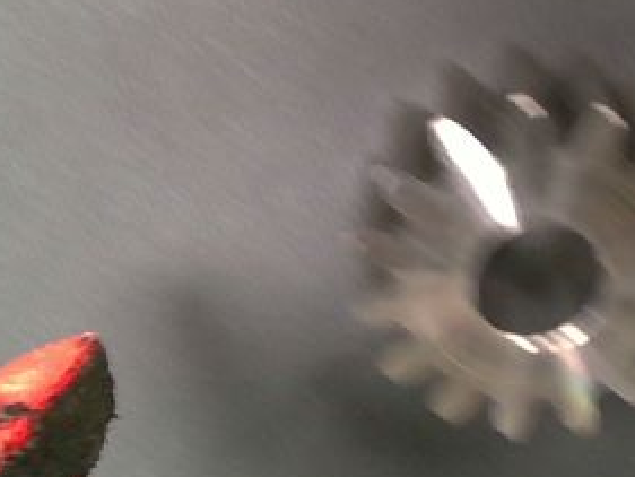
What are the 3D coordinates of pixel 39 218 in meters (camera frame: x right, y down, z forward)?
(-0.038, -0.003, 0.128)

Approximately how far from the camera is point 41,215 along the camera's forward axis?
12.7 cm

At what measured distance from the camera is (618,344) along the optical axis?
10.1 cm

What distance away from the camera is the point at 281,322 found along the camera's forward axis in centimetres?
13.0

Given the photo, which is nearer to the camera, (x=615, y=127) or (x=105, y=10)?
(x=615, y=127)

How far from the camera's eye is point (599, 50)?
0.351ft

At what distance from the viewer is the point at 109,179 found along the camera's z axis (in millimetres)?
124

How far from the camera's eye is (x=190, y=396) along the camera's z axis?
0.136 meters

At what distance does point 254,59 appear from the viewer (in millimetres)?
114

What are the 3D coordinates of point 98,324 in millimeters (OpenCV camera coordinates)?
(-31, 12, 133)

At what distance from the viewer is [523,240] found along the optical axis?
0.104 meters

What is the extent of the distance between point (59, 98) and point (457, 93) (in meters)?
0.053

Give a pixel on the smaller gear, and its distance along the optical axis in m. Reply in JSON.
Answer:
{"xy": [538, 263], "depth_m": 0.102}

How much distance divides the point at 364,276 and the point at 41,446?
0.051 meters

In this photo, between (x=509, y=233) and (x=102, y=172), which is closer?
(x=509, y=233)

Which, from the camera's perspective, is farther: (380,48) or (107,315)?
(107,315)
